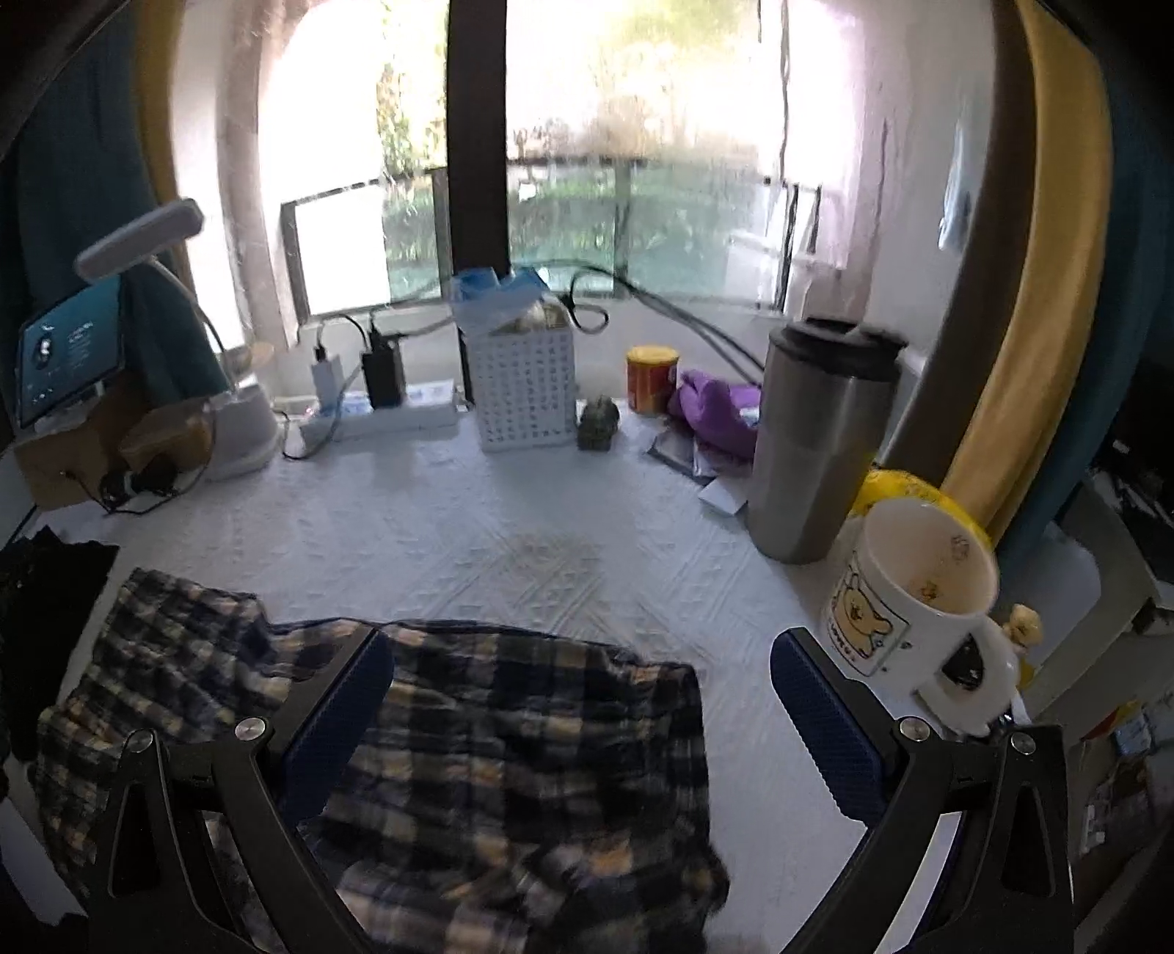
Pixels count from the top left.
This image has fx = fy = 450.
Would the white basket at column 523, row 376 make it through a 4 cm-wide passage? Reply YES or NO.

NO

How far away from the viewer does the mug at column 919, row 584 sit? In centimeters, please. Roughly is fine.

24

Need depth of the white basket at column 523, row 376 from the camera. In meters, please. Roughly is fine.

0.39

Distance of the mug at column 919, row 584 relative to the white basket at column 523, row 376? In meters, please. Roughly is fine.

0.36

